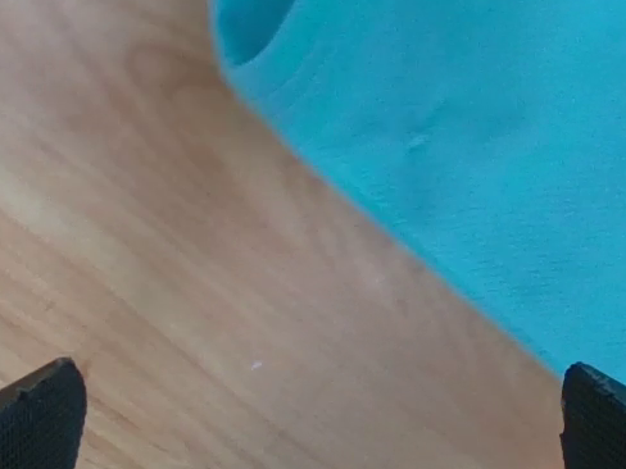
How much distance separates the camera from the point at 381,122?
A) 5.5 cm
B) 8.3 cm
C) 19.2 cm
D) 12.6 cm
C) 19.2 cm

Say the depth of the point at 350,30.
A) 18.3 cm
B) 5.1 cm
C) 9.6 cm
A) 18.3 cm

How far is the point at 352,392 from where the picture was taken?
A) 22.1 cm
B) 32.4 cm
A) 22.1 cm

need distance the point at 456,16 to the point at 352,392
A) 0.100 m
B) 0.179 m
A) 0.100 m

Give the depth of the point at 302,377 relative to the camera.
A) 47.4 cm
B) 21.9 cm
B) 21.9 cm

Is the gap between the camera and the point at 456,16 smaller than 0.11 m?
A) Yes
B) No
B) No

